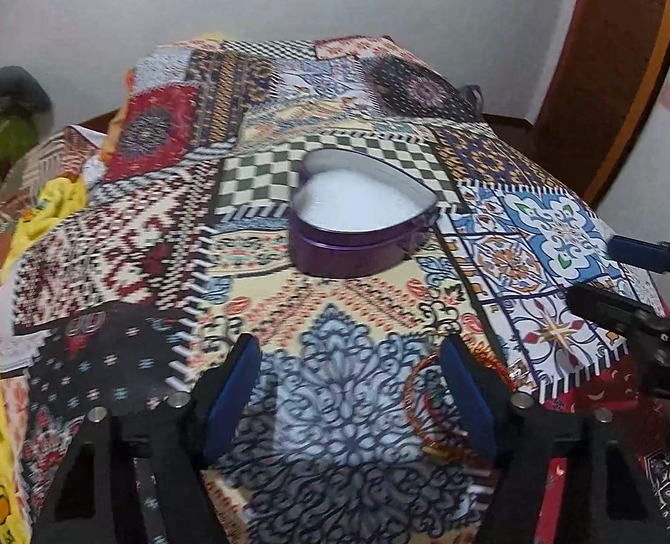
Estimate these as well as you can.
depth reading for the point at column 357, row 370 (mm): 146
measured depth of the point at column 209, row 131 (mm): 447
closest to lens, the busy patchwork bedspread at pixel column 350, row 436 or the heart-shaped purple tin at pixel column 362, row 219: busy patchwork bedspread
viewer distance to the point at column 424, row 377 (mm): 142
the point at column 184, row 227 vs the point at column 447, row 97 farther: point at column 447, row 97
